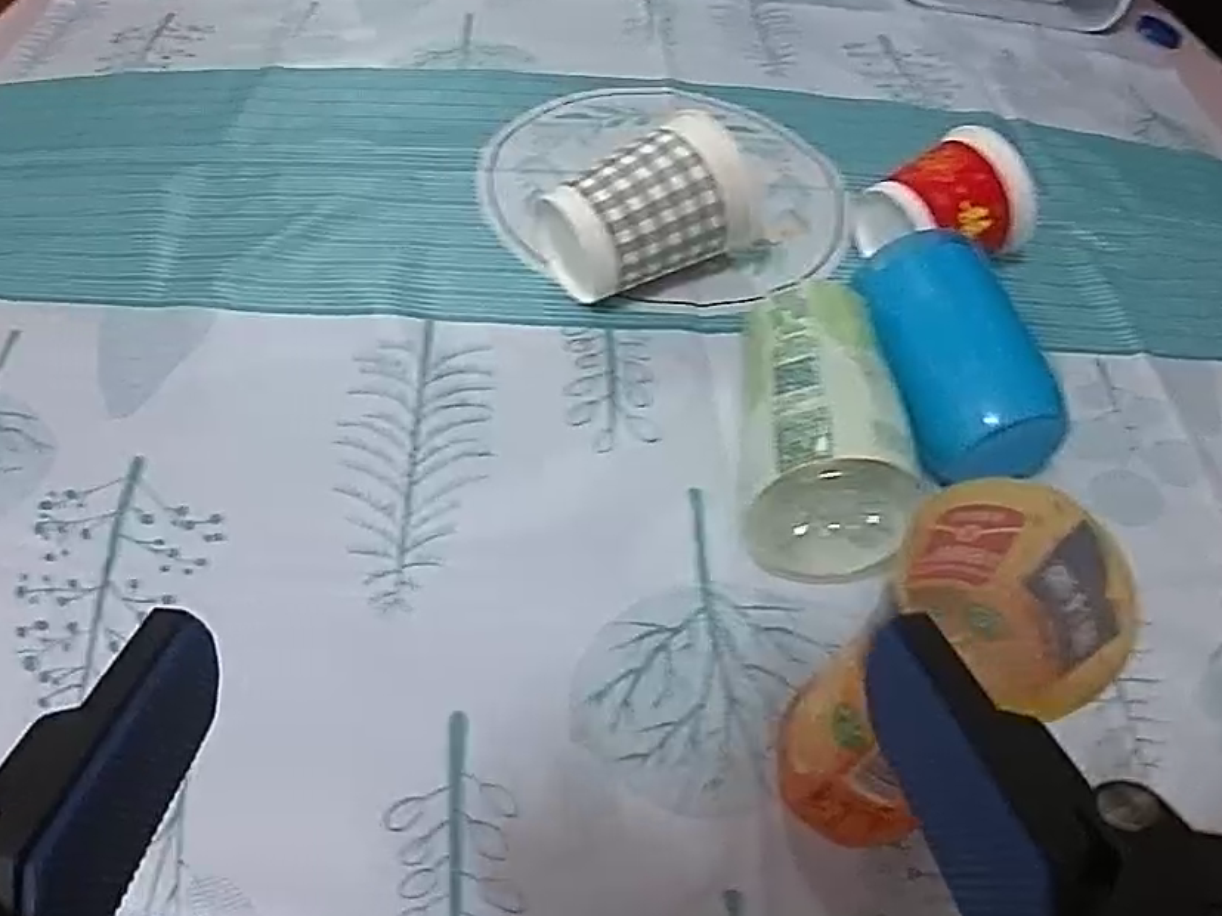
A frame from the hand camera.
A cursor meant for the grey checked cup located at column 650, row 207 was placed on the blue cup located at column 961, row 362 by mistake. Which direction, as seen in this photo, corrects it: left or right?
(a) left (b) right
a
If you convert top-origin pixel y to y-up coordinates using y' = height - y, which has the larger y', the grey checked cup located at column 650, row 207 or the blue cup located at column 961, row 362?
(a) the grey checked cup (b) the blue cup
a
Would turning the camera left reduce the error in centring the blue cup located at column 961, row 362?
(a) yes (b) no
b
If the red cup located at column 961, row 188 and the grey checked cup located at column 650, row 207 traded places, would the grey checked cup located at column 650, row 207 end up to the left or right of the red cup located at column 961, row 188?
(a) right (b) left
a
